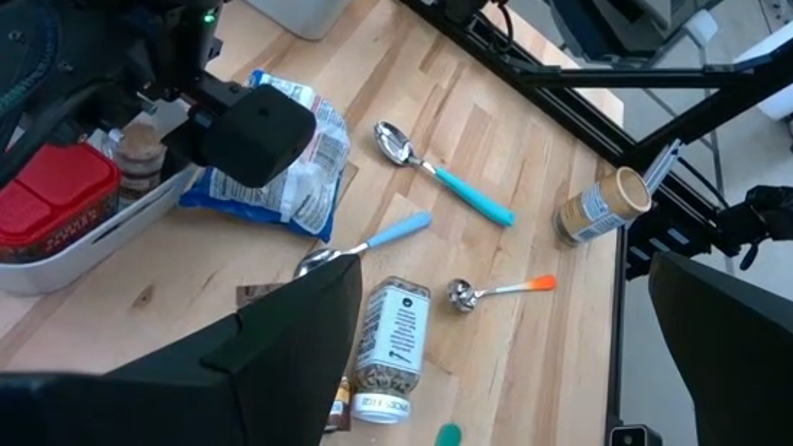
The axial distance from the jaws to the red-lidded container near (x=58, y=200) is 5.3in.
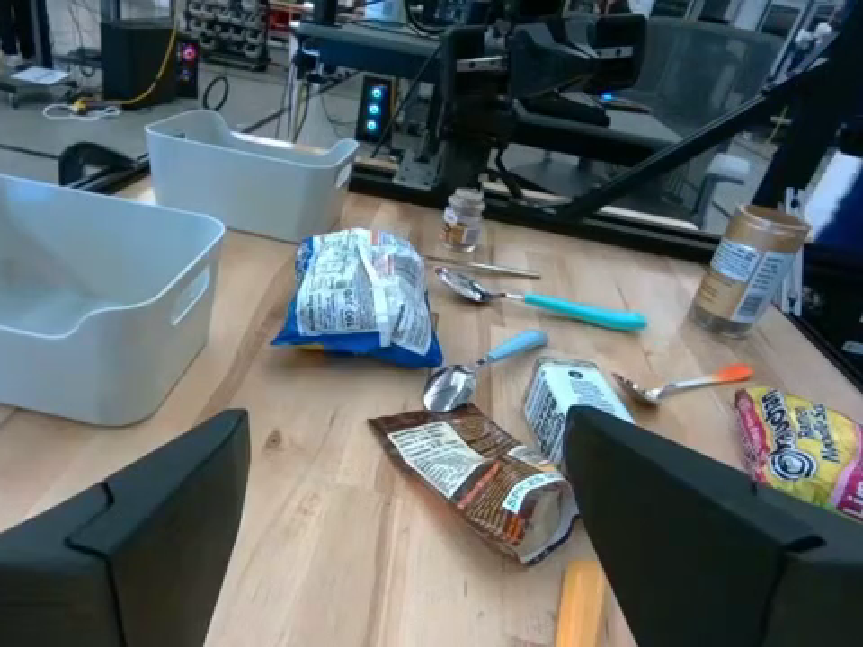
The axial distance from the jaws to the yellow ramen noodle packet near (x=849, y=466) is 6.8in.
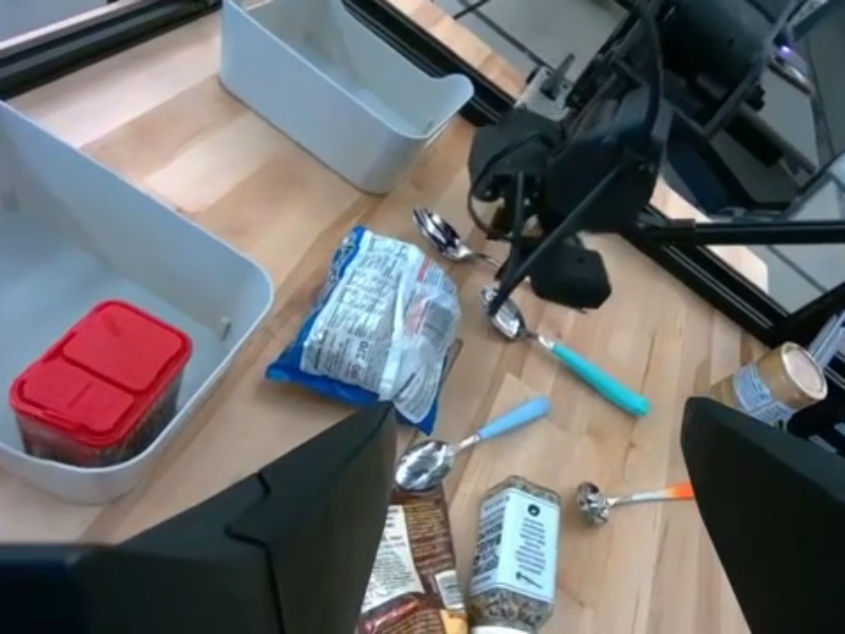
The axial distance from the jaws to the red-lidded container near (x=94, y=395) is 4.8in.
